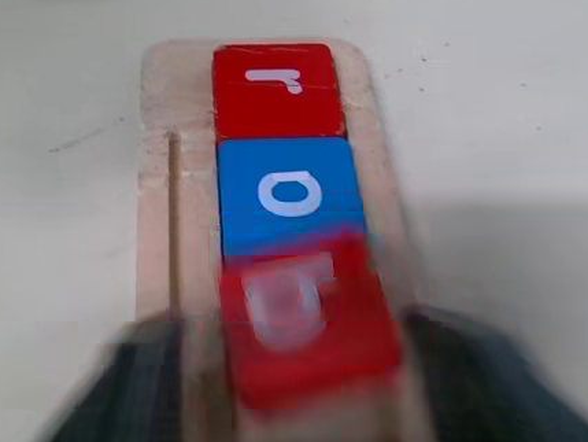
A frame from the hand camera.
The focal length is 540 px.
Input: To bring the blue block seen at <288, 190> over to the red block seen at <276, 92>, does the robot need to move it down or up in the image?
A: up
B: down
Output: A
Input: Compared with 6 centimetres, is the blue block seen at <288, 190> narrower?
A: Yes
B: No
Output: A
